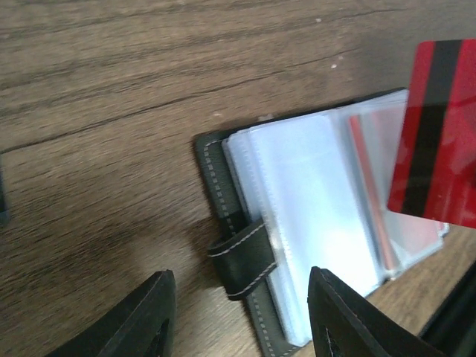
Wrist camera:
Prompt: Suppose someone nudged the red VIP card at <433, 182> closer to the gripper. In the camera's view, would it shift left or right?
Response: left

Prompt: Measuring x from the photo's centre, increasing to the right, is the red VIP card at <433, 182>'s horizontal error positive or negative?
Response: positive

